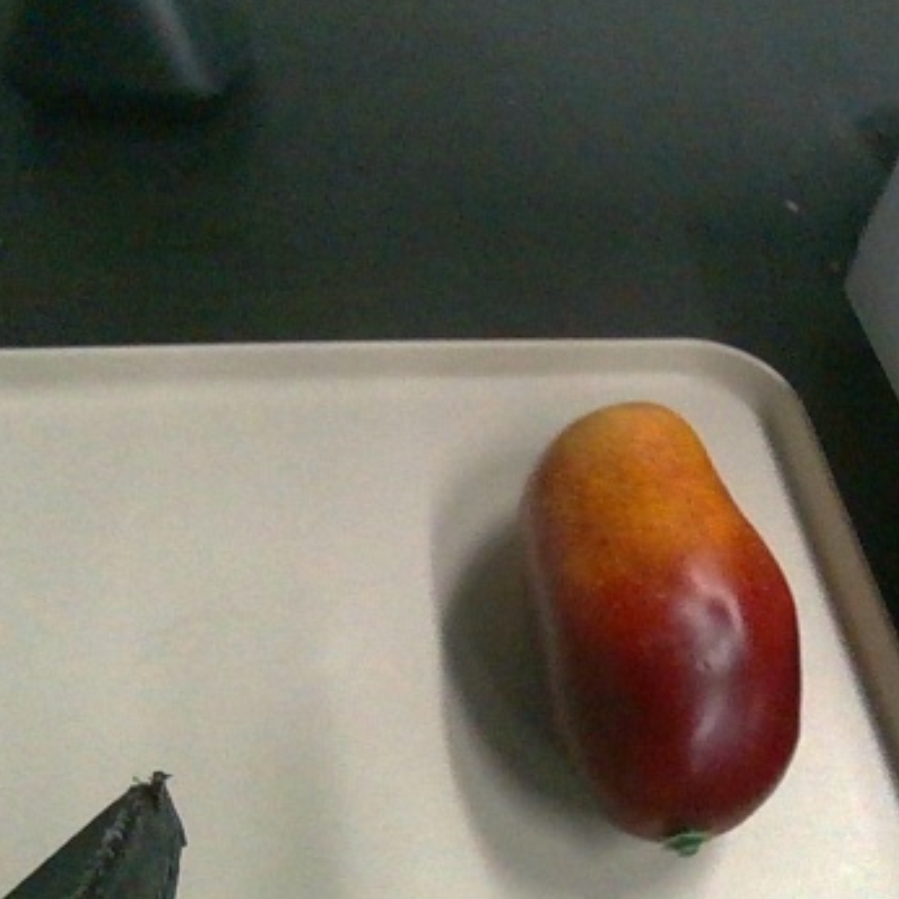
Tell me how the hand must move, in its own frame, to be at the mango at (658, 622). Move 2.4 cm right, 4.9 cm down and 11.2 cm forward.
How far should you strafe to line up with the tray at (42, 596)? About 13.2 cm left.
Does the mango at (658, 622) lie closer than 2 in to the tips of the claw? No
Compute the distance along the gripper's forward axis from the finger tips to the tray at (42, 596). Approximately 16.4 cm.
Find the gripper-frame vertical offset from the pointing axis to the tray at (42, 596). The up/down offset of the tray at (42, 596) from the tool axis, in the gripper's frame, is 7.4 cm down.
